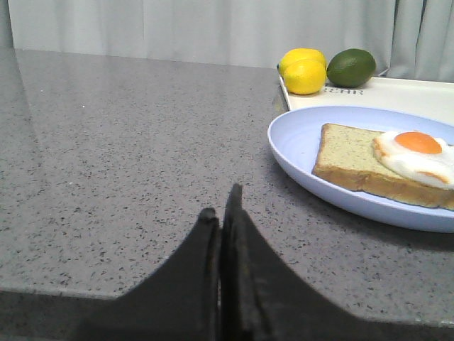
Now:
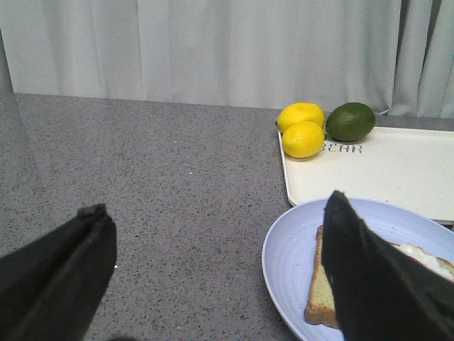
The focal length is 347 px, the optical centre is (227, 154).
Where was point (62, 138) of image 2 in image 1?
[62, 77]
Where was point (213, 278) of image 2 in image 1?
[217, 161]
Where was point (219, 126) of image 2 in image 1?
[220, 77]
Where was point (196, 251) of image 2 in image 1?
[199, 145]
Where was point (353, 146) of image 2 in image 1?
[354, 90]
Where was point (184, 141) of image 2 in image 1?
[185, 84]
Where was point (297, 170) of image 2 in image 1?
[299, 101]
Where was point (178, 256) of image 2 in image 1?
[181, 147]
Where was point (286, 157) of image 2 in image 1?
[288, 93]
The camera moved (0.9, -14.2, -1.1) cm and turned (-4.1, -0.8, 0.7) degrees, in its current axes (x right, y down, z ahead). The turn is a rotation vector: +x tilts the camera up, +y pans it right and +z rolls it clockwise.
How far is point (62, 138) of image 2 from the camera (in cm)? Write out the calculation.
Match in image 1: (62, 77)
Lens distortion: small
With the camera's turn undone = (62, 77) rotated by (4.1, 0.8, -0.7) degrees = (64, 53)
Disparity in y = 53 - 138 = -85 px
Pixels from centre = 53 - 154 = -101 px
Depth = (focal length · move down - pixels from centre · move ahead) / disparity = (347 · (-14.2) - (-101) · (-1.1)) / (-85) = (-4927.4 - 111.1) / (-85) = -5038.5 / (-85) = 59.3 cm
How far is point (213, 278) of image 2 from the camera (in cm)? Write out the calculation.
Match in image 1: (217, 161)
Lens distortion: small
With the camera's turn undone = (217, 161) rotated by (4.1, 0.8, -0.7) degrees = (222, 136)
Disparity in y = 136 - 278 = -142 px
Pixels from centre = 136 - 154 = -18 px
Depth = (focal length · move down - pixels from centre · move ahead) / disparity = (347 · (-14.2) - (-18) · (-1.1)) / (-142) = (-4927.4 - 19.8) / (-142) = -4947.2 / (-142) = 34.8 cm
